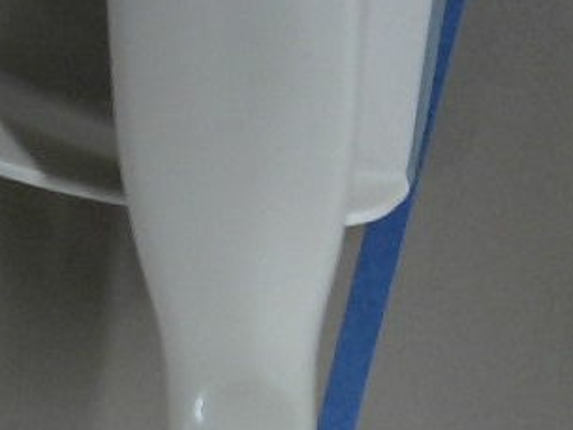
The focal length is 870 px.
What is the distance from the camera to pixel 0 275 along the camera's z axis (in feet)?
0.693

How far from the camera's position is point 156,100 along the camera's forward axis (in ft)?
0.414

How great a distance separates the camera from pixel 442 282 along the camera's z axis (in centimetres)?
23.0

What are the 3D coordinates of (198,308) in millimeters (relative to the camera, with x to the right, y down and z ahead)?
(-13, 14, 127)

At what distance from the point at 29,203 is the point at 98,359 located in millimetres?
45

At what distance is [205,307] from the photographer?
5.00 inches

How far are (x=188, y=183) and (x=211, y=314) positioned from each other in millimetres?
20

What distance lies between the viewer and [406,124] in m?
0.218

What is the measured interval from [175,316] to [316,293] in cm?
2.2

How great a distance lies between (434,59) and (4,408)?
14.0cm

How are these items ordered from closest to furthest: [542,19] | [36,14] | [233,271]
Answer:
[233,271] < [36,14] < [542,19]

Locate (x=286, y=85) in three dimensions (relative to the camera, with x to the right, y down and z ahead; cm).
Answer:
(0.0, -1.8, 12.5)

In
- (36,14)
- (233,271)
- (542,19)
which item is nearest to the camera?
(233,271)

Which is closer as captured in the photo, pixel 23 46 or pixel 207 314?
pixel 207 314

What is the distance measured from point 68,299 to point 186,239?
9.9 centimetres

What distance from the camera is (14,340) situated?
0.707 ft

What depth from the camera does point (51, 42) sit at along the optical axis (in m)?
0.199

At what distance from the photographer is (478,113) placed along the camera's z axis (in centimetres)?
22.1

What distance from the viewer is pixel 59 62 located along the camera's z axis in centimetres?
20.0

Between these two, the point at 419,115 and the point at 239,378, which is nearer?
the point at 239,378

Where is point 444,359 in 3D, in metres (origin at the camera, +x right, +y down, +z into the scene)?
(0.041, 0.038, 0.234)
